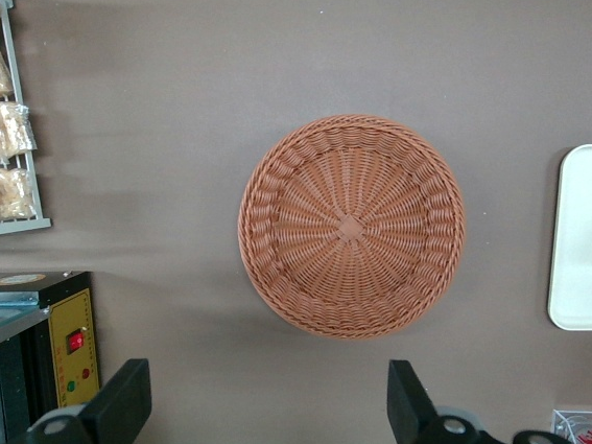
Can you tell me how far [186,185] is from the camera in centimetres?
57.9

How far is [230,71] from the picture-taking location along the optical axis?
561 mm

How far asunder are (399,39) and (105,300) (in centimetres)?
55.8

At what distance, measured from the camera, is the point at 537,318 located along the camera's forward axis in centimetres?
58.1

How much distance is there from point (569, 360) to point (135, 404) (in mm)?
662

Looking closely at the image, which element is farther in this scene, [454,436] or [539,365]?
[539,365]

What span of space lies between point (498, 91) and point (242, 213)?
0.385 meters

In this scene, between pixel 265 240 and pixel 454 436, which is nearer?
pixel 454 436

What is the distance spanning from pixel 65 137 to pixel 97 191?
0.284 ft

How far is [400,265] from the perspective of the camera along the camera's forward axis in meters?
0.565

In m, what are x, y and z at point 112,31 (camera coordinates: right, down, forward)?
(-0.250, -0.258, 0.561)

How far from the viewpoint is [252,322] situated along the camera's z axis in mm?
596

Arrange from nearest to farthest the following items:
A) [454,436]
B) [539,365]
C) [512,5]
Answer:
[454,436] → [512,5] → [539,365]

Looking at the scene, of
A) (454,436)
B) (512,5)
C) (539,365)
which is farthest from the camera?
(539,365)

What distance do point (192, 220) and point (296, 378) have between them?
0.920ft

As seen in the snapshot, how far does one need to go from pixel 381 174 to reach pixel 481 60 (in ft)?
0.673

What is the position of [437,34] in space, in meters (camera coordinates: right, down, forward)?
(0.191, -0.251, 0.548)

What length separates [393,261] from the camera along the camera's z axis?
1.852ft

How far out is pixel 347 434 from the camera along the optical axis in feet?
1.995

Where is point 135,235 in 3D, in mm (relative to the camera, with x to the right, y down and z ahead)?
(-233, 20, 588)

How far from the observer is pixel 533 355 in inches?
23.10

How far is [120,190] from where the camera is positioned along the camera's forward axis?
58.3 cm

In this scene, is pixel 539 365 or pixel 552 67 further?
pixel 539 365
